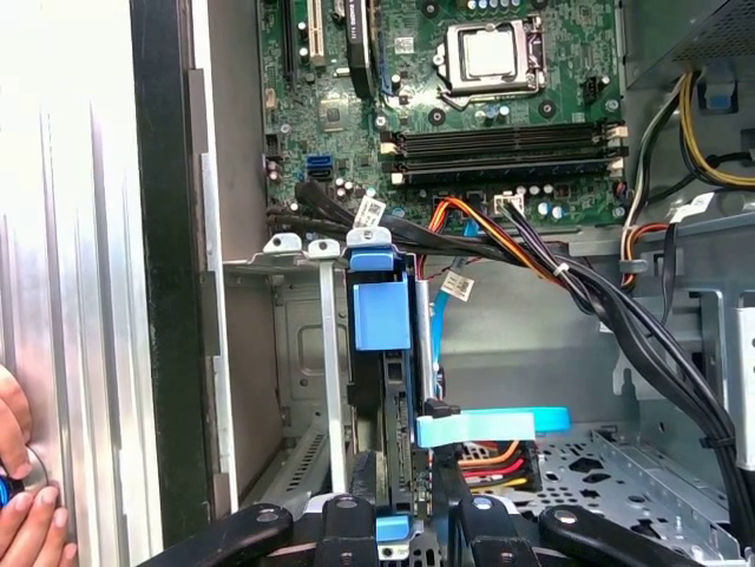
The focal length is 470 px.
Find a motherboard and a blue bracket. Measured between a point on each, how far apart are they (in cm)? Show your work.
Motherboard: pixel (402, 103), depth ≈ 32.0 cm
Blue bracket: pixel (520, 424), depth ≈ 14.7 cm
Gap across the image ≈ 17.2 cm
Depth gap = 32.0 - 14.7 = 17.3 cm
Straight-line distance = √(gap across the image² + depth gap²) = √(17.2² + 17.3²) = 24.4 cm
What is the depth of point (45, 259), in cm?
35.3
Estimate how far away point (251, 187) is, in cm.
28.8
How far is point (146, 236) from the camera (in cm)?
16.9
